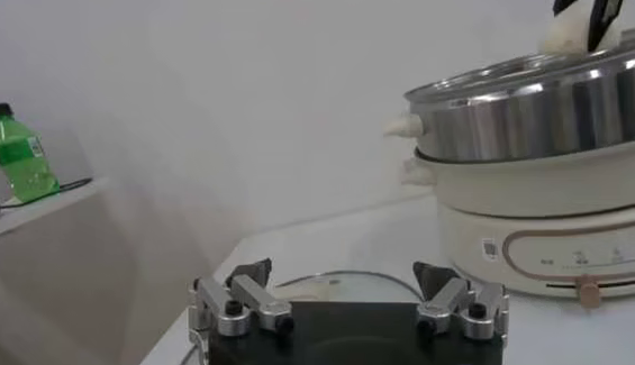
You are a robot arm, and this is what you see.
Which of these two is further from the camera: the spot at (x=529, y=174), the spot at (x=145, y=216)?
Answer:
spot at (x=145, y=216)
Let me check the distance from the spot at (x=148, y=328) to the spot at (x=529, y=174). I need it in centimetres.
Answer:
98.6
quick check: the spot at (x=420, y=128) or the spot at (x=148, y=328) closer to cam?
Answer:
spot at (x=420, y=128)
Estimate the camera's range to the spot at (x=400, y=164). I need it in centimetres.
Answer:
72.8
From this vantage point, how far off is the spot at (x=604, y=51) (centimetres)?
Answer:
27.3
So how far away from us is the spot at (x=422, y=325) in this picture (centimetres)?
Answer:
14.8
